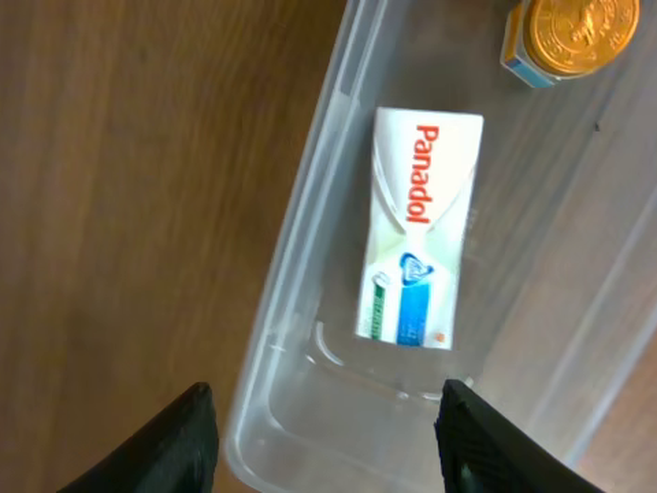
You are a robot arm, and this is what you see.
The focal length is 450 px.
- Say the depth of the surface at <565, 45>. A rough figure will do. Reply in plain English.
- Seen from the camera, the surface at <565, 45> lies at a depth of 7 in.
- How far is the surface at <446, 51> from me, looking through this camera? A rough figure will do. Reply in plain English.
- The camera sees the surface at <446, 51> at a depth of 9 in.
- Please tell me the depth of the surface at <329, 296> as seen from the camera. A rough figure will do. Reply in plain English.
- As far as I can tell, the surface at <329, 296> is 11 in from the camera.
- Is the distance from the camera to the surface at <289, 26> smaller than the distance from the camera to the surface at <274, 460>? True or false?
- False
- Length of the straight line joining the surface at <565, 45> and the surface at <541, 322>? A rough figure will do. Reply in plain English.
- The surface at <565, 45> and the surface at <541, 322> are 6 in apart.
